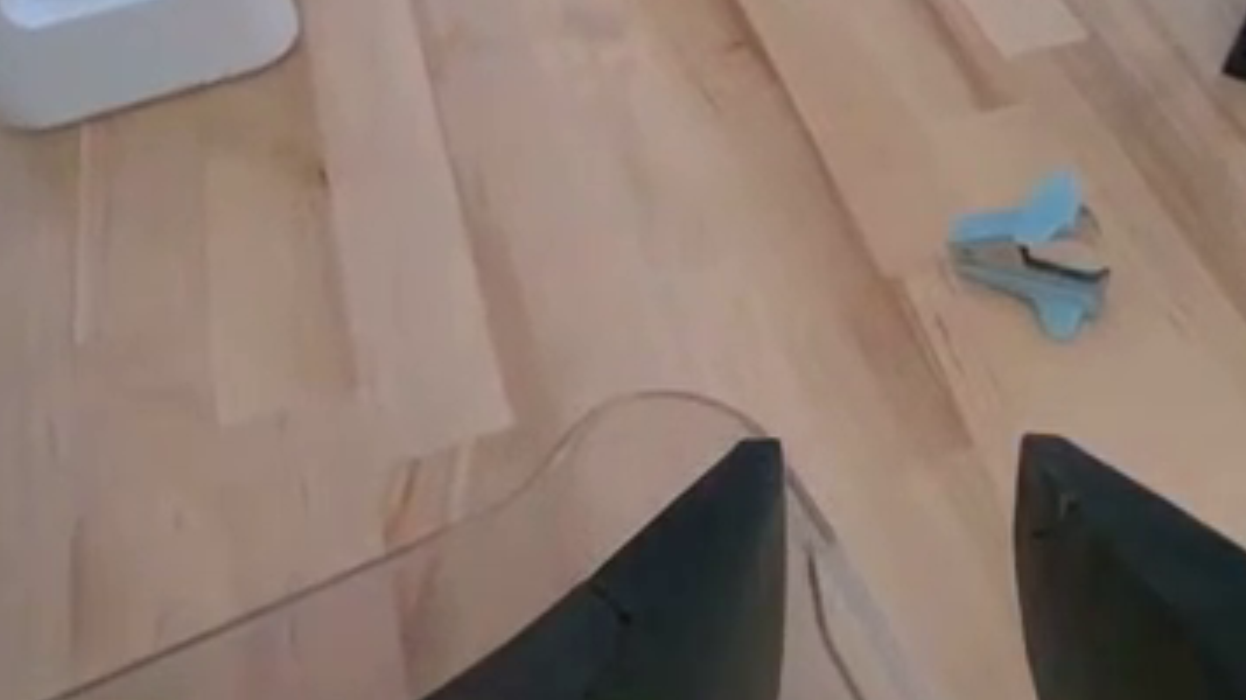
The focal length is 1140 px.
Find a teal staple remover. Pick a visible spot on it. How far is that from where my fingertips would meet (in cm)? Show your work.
Where the fingertips would meet: at (907, 484), depth ≈ 10.9 cm
Teal staple remover: at (999, 243), depth ≈ 39.3 cm
Forward = object depth - fingertip depth = 39.3 - 10.9 = 28.4 cm
Right of the fingertips ≈ 5.9 cm
Down from the fingertips ≈ -3.5 cm
Distance = √(forward² + right² + down²) = √(28.4² + 5.9² + (-3.5)²) = 29.2 cm
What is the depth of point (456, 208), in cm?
43.6
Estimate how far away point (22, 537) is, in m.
0.354
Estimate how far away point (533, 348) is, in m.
0.396
